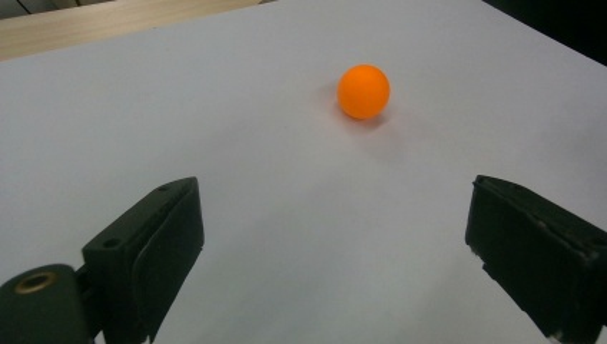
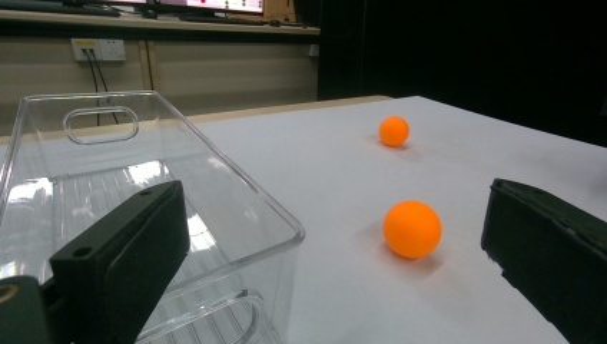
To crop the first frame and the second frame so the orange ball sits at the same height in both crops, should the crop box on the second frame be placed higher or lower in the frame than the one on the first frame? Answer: Lower
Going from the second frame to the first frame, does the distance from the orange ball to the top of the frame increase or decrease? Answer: Decrease
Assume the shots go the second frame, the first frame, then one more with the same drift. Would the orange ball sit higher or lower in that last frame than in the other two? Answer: Higher
